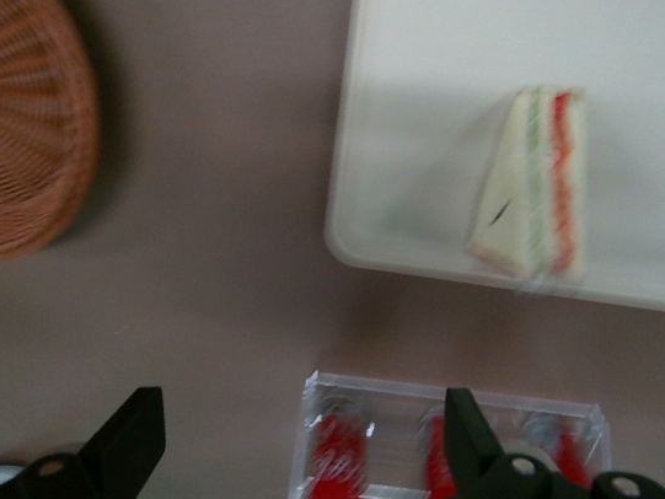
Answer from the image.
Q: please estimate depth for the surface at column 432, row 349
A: It's roughly 48.3 centimeters from the lens.
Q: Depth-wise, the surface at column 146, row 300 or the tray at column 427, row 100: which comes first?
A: The tray at column 427, row 100 is the nearer one.
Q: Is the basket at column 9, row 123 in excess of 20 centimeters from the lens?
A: yes
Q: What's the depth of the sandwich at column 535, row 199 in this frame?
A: That's 31.4 centimeters.
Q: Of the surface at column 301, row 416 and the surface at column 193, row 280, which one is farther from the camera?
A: I think the surface at column 301, row 416.
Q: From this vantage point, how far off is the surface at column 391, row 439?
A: The depth is 53.5 centimeters.
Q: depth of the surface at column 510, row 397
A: About 50.2 centimeters.
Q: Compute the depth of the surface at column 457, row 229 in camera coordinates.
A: About 41.7 centimeters.
